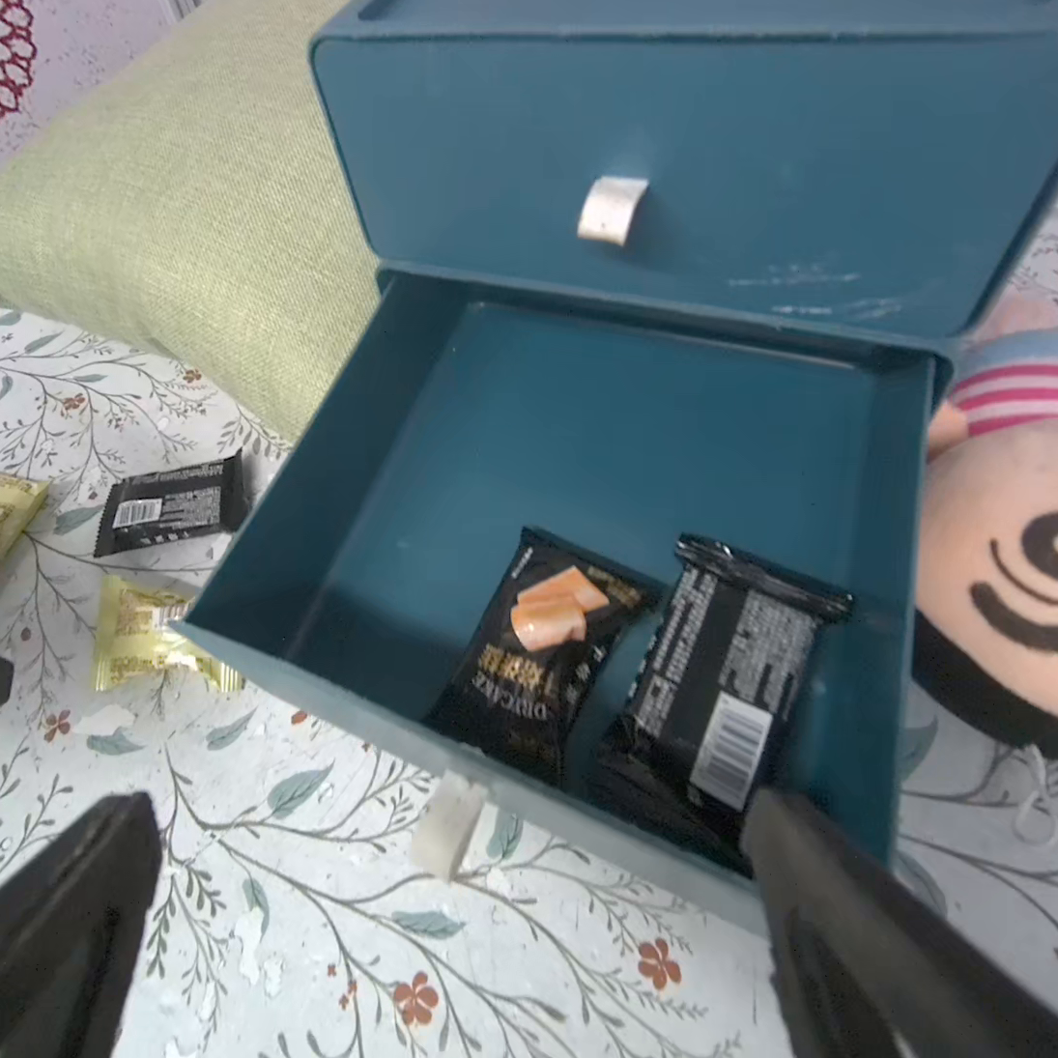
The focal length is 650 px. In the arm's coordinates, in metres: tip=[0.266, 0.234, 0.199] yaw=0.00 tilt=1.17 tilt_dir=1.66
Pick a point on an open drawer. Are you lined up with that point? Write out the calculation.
Open drawer: at (613, 423)
Where the gripper would land if lowered vertically: (557, 968)
Gap right in the picture ≈ 0.045 m
Gap up in the picture ≈ 0.163 m
Picture right, in the arm's axes = (cos(yaw), sin(yaw)) = (cos(0.00), sin(0.00)) = (1.000, 0.000)
Picture up, in the arm's axes = (-sin(yaw), cos(yaw)) = (0.000, 1.000)
Move = gap right × picture right + gap up × picture up = 0.045 × (1.000, 0.000) + 0.163 × (0.000, 1.000) = (0.045, 0.163) m
New position = tip + move = (0.266, 0.234) + (0.045, 0.163) = (0.311, 0.397) m
Distance to move = √(0.045² + 0.163²) = 0.169 m
Lined up (within 0.02 m)? 0.169 ≥ 0.02, so no
